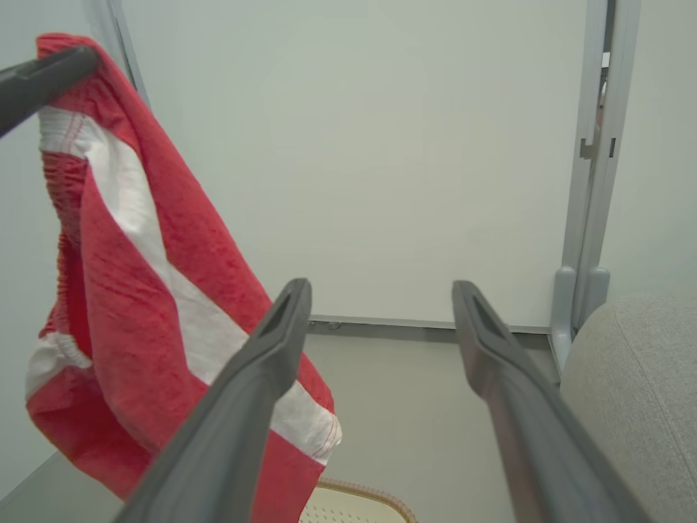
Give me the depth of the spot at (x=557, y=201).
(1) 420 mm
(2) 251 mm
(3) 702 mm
3
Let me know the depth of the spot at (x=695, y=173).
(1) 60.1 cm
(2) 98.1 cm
1
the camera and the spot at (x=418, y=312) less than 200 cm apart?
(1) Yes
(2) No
1
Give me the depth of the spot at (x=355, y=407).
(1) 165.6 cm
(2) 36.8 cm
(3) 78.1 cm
3
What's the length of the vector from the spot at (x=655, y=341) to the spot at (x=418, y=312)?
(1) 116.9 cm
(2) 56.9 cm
2
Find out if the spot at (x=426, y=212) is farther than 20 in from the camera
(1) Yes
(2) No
1
